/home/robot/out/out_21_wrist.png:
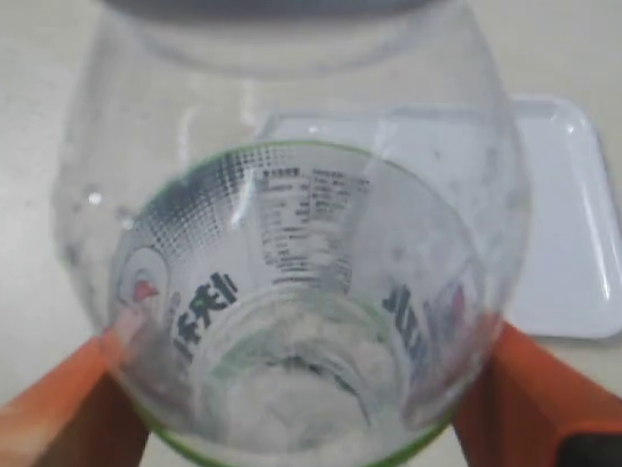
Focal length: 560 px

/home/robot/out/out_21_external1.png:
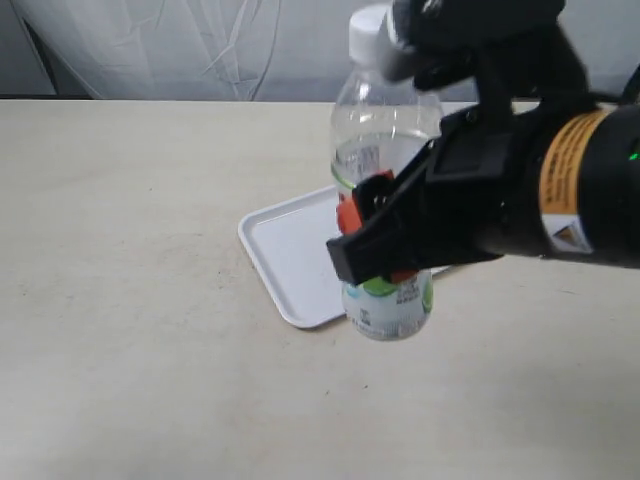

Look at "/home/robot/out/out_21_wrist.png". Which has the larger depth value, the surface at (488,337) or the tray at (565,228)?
Of the surface at (488,337) and the tray at (565,228), the one farther from the camera is the tray at (565,228).
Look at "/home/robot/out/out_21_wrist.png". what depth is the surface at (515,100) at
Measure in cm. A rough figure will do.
As far as I can tell, the surface at (515,100) is 48 centimetres from the camera.
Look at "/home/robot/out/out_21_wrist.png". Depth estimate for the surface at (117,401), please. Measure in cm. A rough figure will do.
The surface at (117,401) has a depth from the camera of 10 centimetres.
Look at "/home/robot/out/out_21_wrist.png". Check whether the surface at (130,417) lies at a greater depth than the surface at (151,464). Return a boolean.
false
